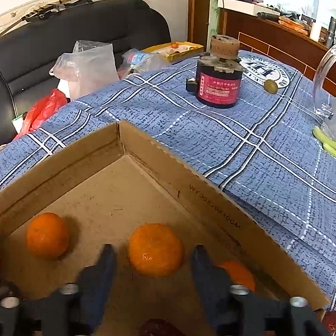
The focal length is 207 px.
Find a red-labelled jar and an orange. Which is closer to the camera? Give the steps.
Red-labelled jar: at (218, 78), depth ≈ 20.1 cm
Orange: at (156, 255), depth ≈ 11.4 cm
Comparison: 11.4 < 20.1
Closer: orange
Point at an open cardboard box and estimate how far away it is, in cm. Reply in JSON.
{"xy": [75, 165], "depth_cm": 16.1}
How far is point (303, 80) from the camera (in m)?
0.290
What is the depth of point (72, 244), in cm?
14.2
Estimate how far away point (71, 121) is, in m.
0.213
